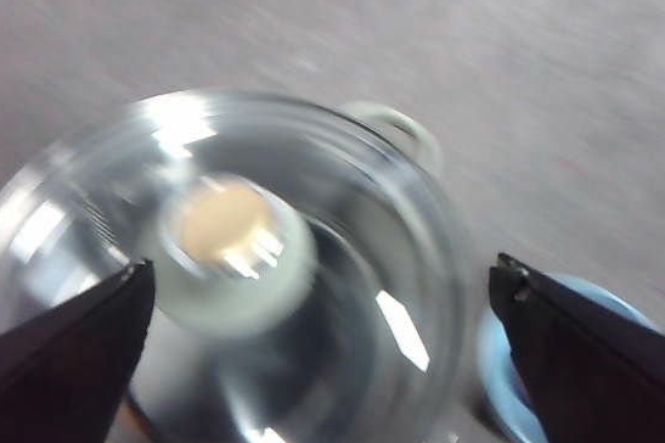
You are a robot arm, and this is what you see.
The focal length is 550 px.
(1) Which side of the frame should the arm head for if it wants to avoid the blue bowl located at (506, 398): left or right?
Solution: left
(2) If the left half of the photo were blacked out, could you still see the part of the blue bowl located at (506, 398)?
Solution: yes
